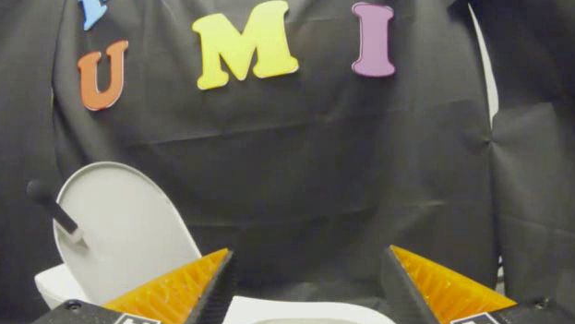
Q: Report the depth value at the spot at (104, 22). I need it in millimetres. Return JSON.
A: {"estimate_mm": 1031}
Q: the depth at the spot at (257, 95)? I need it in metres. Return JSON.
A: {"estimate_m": 1.001}
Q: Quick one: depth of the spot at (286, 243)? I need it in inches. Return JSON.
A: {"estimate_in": 43.1}
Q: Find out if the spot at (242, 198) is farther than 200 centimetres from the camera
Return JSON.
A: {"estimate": false}
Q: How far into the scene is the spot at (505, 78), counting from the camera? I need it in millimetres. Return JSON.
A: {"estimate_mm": 676}
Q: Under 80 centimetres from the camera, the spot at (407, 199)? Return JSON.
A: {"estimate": false}
